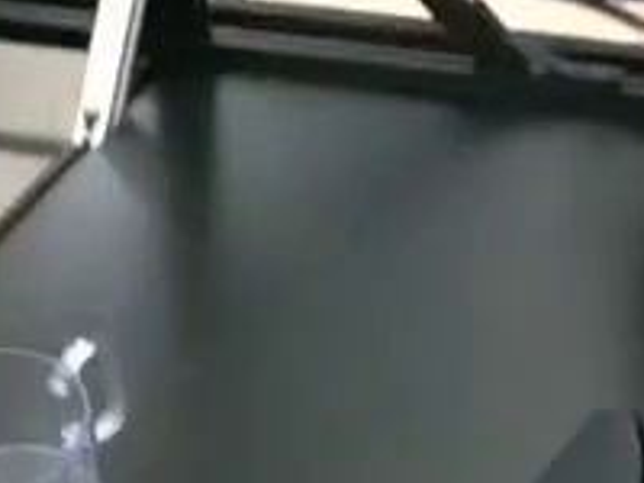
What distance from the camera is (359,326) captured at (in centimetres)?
48.7

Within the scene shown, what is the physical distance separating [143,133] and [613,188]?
0.267 meters

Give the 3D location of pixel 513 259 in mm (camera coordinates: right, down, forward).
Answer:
(97, 9, 520)

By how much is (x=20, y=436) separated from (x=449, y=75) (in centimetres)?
36.9

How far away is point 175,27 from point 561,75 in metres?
0.241

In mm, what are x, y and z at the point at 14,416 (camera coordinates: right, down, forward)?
(-96, 57, 361)

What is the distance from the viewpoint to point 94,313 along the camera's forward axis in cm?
50.7

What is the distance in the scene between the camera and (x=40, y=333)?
1.638ft

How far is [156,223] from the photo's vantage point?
21.99 inches

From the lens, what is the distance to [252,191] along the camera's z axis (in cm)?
57.8

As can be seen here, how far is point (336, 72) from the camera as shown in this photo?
2.176 feet

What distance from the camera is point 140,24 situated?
65.0 cm

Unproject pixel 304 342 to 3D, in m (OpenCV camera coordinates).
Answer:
(-0.006, 0.046, 0.481)

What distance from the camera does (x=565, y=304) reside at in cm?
49.1

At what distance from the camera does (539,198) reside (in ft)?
1.832

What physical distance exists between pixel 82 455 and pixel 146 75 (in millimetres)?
373
